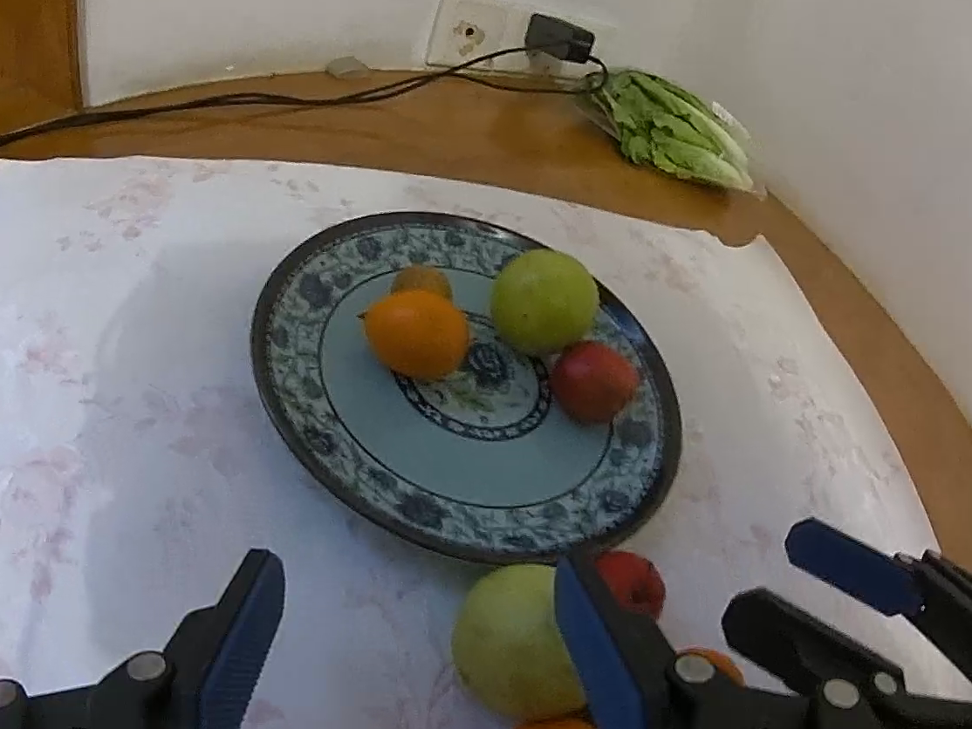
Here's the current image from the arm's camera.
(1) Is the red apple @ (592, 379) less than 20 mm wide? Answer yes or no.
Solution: No
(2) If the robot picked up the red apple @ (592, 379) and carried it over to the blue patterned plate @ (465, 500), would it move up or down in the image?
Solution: Down
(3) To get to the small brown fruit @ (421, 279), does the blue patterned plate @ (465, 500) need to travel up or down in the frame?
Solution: Up
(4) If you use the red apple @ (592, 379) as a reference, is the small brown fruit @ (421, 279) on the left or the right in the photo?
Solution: Left
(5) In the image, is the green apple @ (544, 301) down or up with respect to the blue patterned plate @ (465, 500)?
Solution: Up
